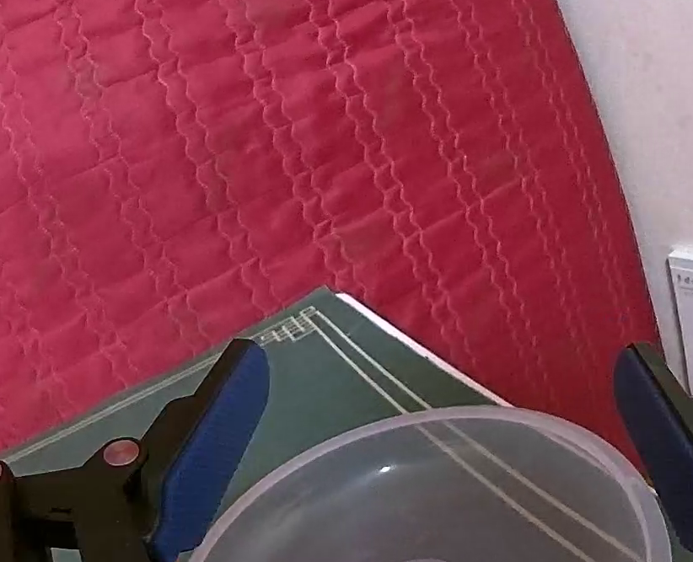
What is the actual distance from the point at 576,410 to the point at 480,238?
361 mm

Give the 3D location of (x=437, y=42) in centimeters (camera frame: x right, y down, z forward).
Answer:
(11.6, -31.6, 63.1)

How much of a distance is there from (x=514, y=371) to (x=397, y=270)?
24.9cm

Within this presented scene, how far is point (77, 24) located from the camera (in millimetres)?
506

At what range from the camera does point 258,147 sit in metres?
0.60

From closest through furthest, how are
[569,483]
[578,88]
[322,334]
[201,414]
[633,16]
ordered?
[201,414] < [569,483] < [322,334] < [633,16] < [578,88]

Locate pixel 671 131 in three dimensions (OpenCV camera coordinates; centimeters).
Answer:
(47.8, -21.2, 63.6)

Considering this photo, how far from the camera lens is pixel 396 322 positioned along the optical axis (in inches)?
26.60

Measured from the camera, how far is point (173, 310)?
60.2 centimetres

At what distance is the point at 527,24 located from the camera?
26.24 inches

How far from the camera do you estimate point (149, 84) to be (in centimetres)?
54.5

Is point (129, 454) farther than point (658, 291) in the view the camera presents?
No

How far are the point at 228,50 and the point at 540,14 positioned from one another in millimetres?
469

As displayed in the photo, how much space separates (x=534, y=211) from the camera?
0.71 m

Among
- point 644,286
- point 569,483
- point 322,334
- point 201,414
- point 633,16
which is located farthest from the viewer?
point 644,286

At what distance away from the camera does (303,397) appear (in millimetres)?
438

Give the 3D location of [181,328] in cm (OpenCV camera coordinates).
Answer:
(-20.0, 6.1, 60.8)

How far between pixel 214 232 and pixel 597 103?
622mm

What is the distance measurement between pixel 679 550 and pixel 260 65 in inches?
23.93

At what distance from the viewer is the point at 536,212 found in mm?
716

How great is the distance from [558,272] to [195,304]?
0.52m

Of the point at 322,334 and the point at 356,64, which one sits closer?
the point at 322,334

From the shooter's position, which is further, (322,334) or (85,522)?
(322,334)
